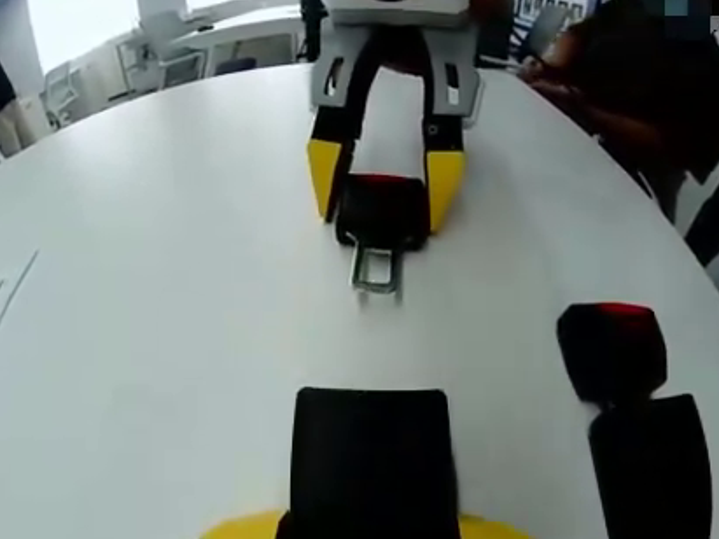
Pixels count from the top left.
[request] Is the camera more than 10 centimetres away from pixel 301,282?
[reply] Yes.
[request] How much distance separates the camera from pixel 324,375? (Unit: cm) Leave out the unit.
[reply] 15.2
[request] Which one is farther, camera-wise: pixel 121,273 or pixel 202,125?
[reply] pixel 202,125
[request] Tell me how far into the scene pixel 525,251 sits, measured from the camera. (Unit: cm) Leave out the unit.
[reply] 21.0
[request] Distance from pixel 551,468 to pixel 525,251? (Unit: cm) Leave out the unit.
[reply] 13.0
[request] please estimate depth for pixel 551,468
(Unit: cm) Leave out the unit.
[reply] 11.9
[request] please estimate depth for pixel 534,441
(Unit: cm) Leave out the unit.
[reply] 12.7
